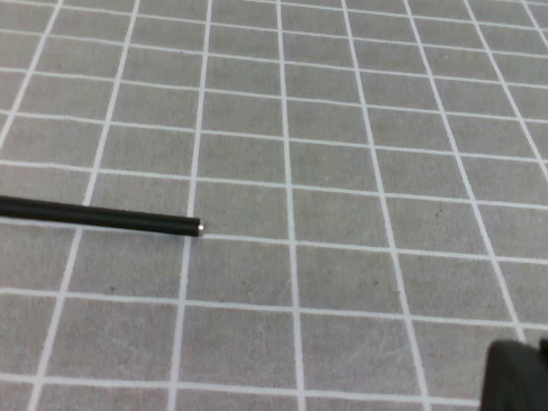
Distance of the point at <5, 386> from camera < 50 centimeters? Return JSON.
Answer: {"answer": true}
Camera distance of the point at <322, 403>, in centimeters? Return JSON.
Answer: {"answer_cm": 27.8}
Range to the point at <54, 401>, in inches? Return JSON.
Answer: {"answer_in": 9.8}
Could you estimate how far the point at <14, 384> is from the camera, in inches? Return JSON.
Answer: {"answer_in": 9.8}
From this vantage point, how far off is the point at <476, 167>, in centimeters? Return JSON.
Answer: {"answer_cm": 41.7}
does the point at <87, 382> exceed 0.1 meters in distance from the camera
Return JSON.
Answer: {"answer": true}
